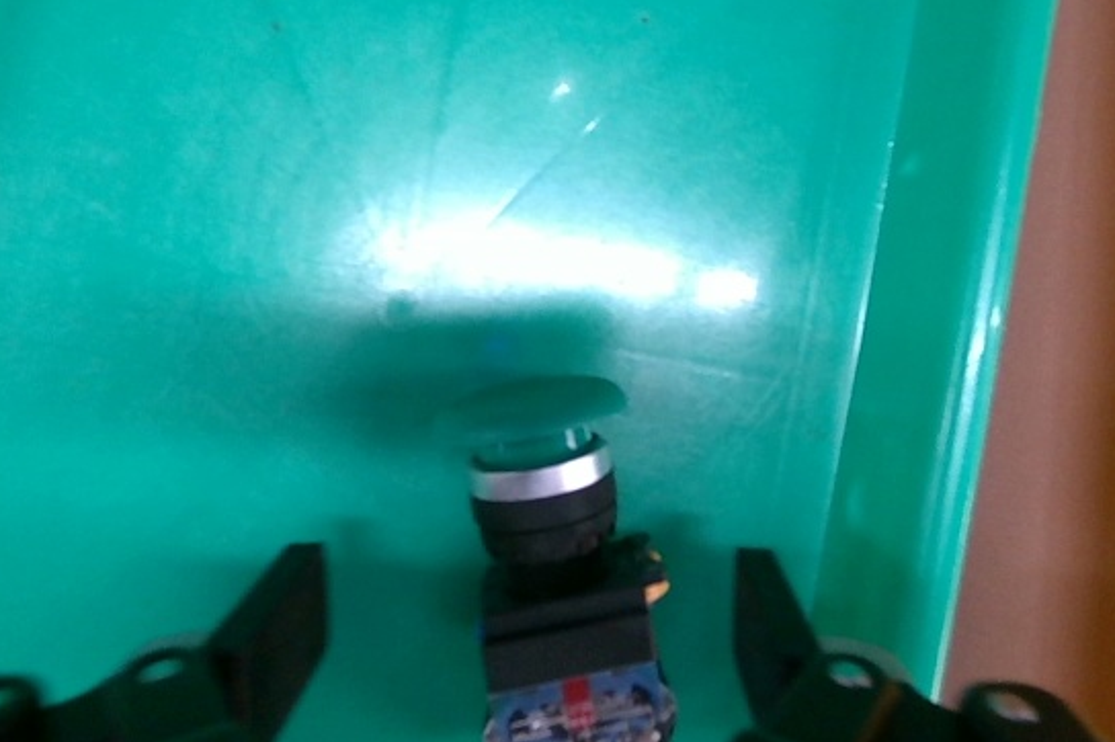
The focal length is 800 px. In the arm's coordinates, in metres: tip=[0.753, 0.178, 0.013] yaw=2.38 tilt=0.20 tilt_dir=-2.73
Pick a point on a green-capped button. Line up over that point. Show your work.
Green-capped button: pixel (542, 501)
Going straight down, the gripper lands at: (537, 577)
Error right in the picture ≈ 0.000 m
Error up in the picture ≈ 0.018 m
Picture right, in the arm's axes = (cos(yaw), sin(yaw)) = (cos(2.38), sin(2.38)) = (-0.724, 0.690)
Picture up, in the arm's axes = (-sin(yaw), cos(yaw)) = (-0.690, -0.724)
Move = error right * picture right + error up * picture up = 0.000 * (-0.724, 0.690) + 0.018 * (-0.690, -0.724) = (-0.012, -0.013) m
Goal = tip + move = (0.753, 0.178) + (-0.012, -0.013) = (0.741, 0.165) m
Distance to move = sqrt((-0.012)^2 + (-0.013)^2) = 0.018 m
Lined up already (within 0.02 m)? 0.018 < 0.02, so yes
